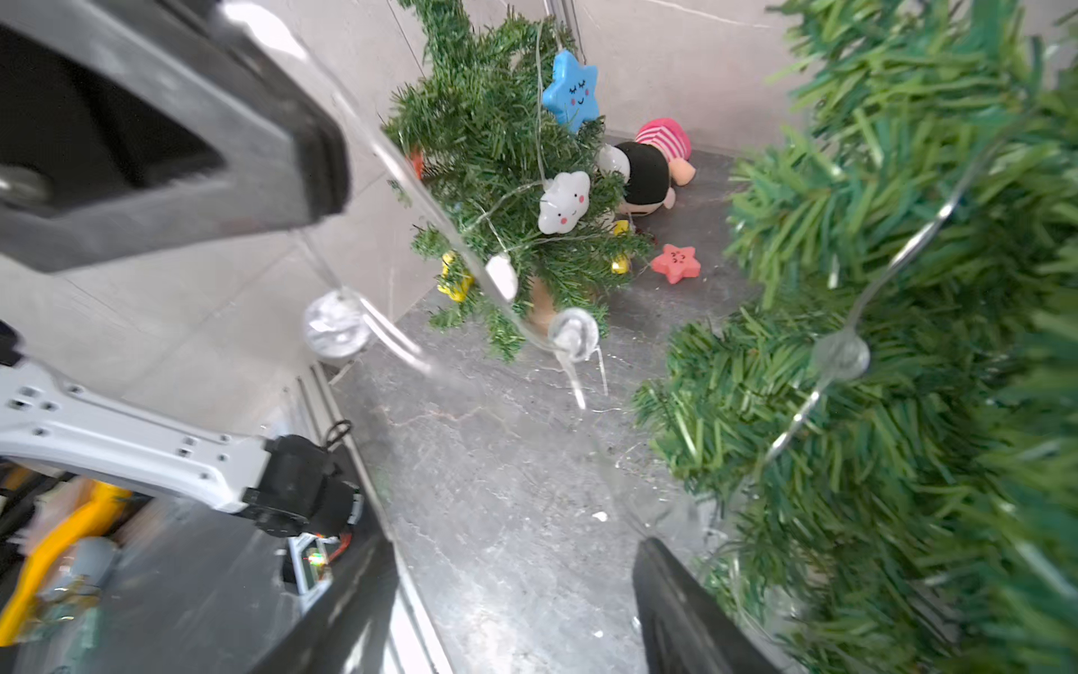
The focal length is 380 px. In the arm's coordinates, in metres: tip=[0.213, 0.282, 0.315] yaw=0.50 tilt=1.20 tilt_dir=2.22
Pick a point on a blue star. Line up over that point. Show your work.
Blue star: at (570, 101)
Spot straight below the gripper: (650, 644)
Offset right in the picture ≈ 0.030 m (measured parallel to the ground, though from here the point appears left of the landing spot)
Offset up in the picture ≈ 0.329 m
Picture right, in the arm's axes = (cos(yaw), sin(yaw)) = (cos(0.50), sin(0.50)) = (0.878, 0.479)
Picture up, in the arm's axes = (-sin(yaw), cos(yaw)) = (-0.479, 0.878)
Move = offset right * picture right + offset up * picture up = 0.030 * (0.878, 0.479) + 0.329 * (-0.479, 0.878) = (-0.131, 0.303) m
New position = tip + move = (0.213, 0.282) + (-0.131, 0.303) = (0.082, 0.585) m
Length of the move = sqrt((-0.131)^2 + 0.303^2) = 0.330 m
Already lined up (within 0.02 m)? 0.330 >= 0.02, so no
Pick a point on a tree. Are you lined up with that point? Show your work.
Tree: at (466, 120)
Spot straight below the gripper: (650, 644)
Offset right in the picture ≈ -0.056 m
Offset up in the picture ≈ 0.314 m
Picture right, in the arm's axes = (cos(yaw), sin(yaw)) = (cos(0.50), sin(0.50)) = (0.878, 0.479)
Picture up, in the arm's axes = (-sin(yaw), cos(yaw)) = (-0.479, 0.878)
Move = offset right * picture right + offset up * picture up = -0.056 * (0.878, 0.479) + 0.314 * (-0.479, 0.878) = (-0.200, 0.249) m
New position = tip + move = (0.213, 0.282) + (-0.200, 0.249) = (0.013, 0.531) m
Length of the move = sqrt((-0.200)^2 + 0.249^2) = 0.319 m
Lined up (within 0.02 m)? 0.319 >= 0.02, so no
